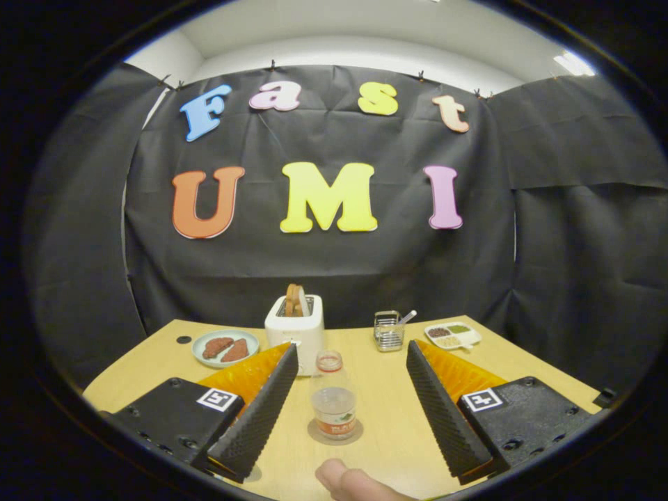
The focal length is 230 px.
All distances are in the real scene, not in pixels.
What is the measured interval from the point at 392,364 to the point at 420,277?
440mm

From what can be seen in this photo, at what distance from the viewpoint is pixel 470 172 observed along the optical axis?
32.41 inches

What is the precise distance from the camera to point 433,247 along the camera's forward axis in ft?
2.696

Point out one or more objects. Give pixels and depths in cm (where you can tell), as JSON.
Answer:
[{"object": "wire holder", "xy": [387, 330]}, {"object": "plate", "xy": [225, 347], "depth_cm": 54.8}, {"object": "small divided dish", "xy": [452, 336], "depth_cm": 56.6}, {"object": "wooden table", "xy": [387, 431]}, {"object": "round coaster", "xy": [335, 441]}]

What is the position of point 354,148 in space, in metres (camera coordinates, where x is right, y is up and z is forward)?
(0.073, 0.464, 0.818)

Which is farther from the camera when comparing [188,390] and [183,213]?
[183,213]

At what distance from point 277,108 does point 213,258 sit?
2.526 feet

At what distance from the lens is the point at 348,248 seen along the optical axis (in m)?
0.799

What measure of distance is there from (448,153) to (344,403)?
1059 mm

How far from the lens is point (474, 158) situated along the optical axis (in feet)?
2.725

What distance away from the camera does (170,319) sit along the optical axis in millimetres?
765

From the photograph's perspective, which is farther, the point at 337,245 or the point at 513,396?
the point at 337,245

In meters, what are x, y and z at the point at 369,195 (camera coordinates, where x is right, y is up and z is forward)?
(0.129, 0.231, 0.811)

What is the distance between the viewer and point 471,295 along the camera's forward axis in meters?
0.847

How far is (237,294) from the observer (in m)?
0.778

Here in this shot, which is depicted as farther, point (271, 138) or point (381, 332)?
point (271, 138)

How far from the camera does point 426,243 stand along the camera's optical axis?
0.813 m

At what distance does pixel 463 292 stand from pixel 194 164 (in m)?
1.301
